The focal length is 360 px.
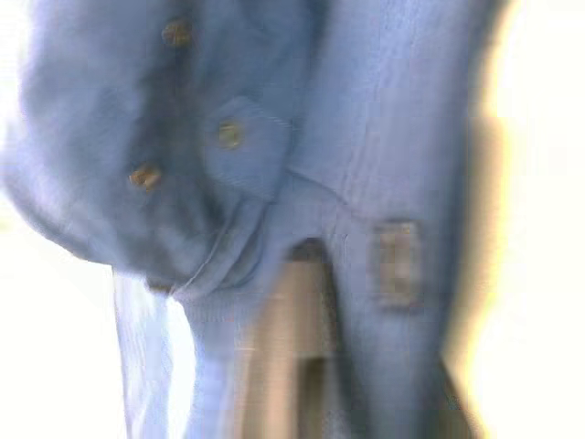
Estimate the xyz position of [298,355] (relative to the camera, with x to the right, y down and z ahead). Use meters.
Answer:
(0.001, 0.024, 0.063)

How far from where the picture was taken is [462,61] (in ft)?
0.299

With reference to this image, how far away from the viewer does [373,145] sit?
9.1cm

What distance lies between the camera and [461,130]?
92 millimetres

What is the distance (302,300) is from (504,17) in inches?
3.57

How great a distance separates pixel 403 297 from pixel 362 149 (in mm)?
39

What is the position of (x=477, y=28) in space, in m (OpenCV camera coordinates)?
(0.048, -0.050, 0.092)

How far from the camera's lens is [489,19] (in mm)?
93

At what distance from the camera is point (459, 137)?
0.300 feet

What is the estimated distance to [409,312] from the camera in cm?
7.4

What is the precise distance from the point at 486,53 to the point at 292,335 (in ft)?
0.281

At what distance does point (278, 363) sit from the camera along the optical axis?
0.063 metres

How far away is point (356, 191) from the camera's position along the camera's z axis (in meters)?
0.089

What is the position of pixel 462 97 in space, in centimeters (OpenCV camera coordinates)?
(4.4, -3.2, 9.2)

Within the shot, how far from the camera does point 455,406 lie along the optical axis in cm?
6.7
